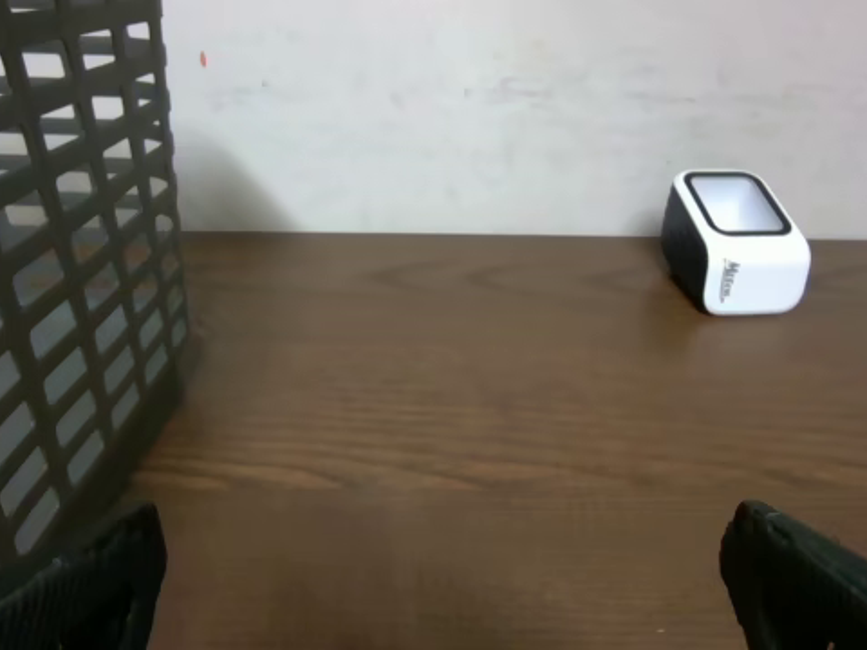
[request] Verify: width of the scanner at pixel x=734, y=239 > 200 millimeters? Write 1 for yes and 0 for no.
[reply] 0
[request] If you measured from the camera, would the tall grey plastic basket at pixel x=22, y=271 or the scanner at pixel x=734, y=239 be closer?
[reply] the tall grey plastic basket
